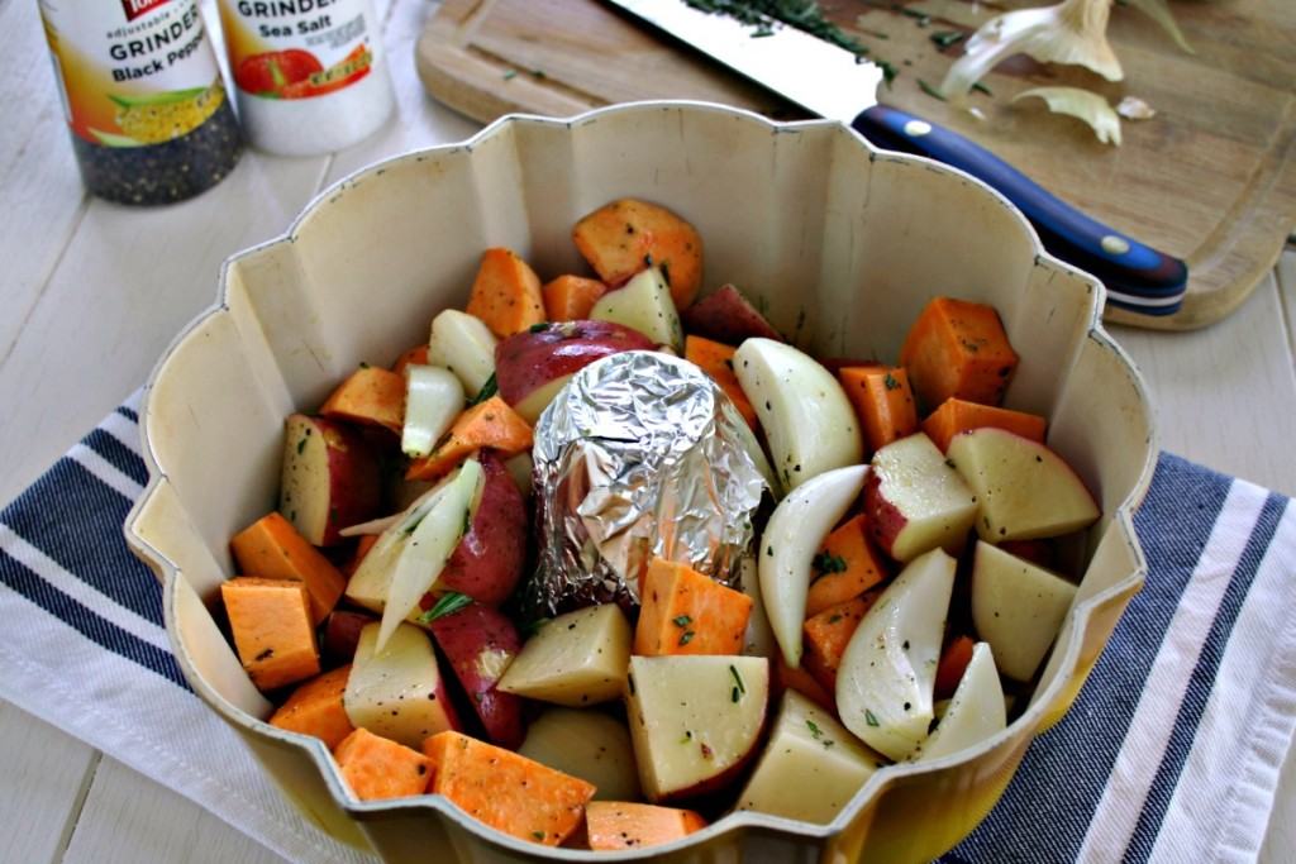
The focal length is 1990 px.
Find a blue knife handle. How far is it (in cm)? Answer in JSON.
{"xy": [1046, 211], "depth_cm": 60.7}
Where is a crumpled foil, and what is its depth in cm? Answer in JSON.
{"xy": [641, 481], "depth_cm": 50.5}
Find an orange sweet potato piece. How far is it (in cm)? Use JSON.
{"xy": [506, 788], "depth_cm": 46.5}
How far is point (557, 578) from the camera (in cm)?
51.8
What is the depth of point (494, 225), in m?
0.59
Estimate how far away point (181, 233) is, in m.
0.70
